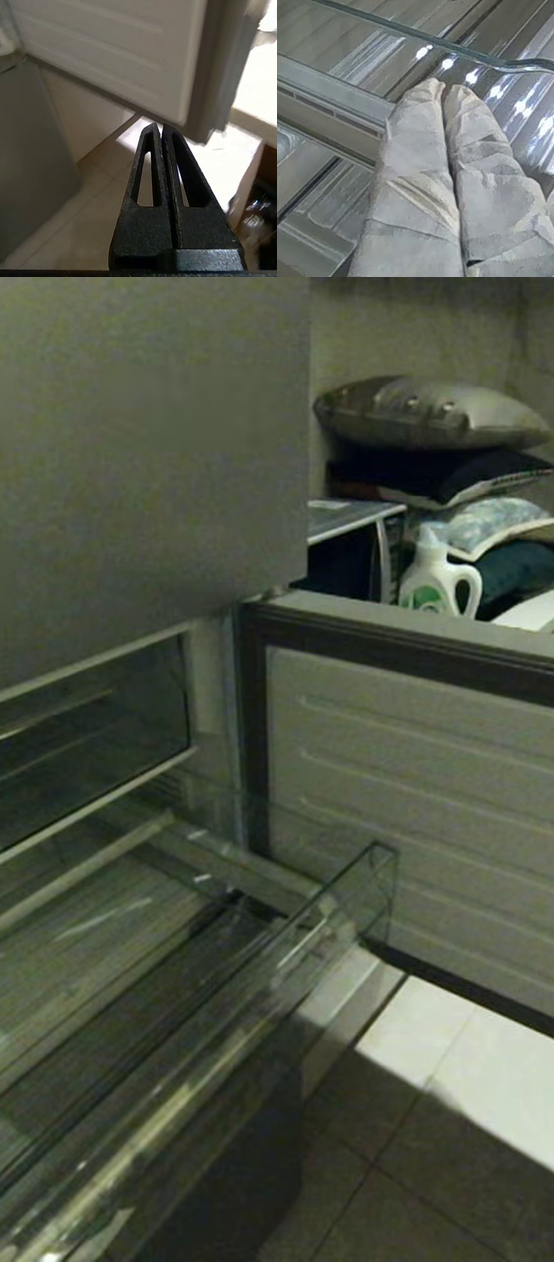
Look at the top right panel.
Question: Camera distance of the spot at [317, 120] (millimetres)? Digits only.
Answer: 316

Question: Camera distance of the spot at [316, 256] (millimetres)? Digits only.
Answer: 371

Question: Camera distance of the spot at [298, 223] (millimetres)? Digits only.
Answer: 388

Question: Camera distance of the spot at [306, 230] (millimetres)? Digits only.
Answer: 385

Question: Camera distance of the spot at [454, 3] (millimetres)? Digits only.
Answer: 521

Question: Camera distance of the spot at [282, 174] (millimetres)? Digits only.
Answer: 378

